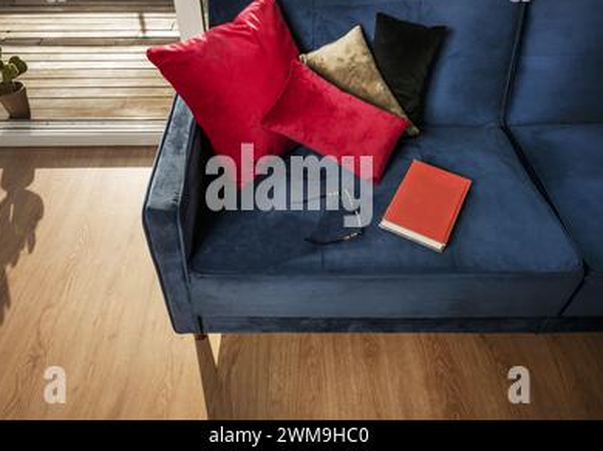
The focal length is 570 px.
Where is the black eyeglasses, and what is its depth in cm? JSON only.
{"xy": [334, 223], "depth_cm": 129.9}
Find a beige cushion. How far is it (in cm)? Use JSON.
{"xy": [354, 71], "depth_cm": 142.2}
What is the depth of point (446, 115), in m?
1.557
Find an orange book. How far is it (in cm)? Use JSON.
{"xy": [425, 206], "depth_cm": 129.4}
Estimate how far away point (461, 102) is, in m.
1.539
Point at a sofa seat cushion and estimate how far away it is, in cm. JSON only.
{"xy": [388, 263], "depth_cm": 122.4}
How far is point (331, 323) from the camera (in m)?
1.364
